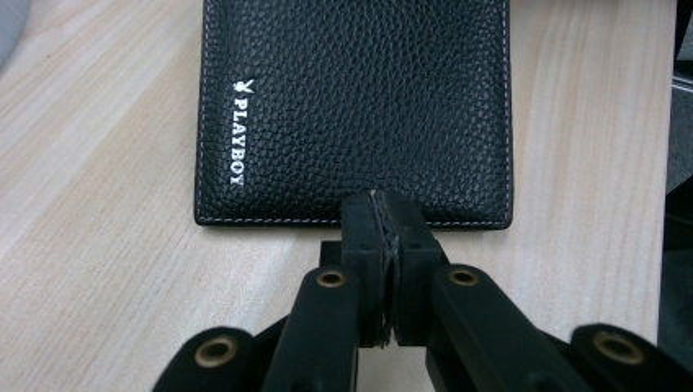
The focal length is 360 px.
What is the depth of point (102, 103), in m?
0.14
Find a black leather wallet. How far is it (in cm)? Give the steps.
Position in the image: (355, 87)
Edges: (200, 114), (510, 114)
Apparent span = 510 - 200 = 310 px
Actual span ≈ 10.9 cm
Distance = focal length · actual span / apparent span = 360 · 10.9 / 310 = 12.7 cm
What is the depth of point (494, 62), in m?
0.13
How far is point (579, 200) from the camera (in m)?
0.13
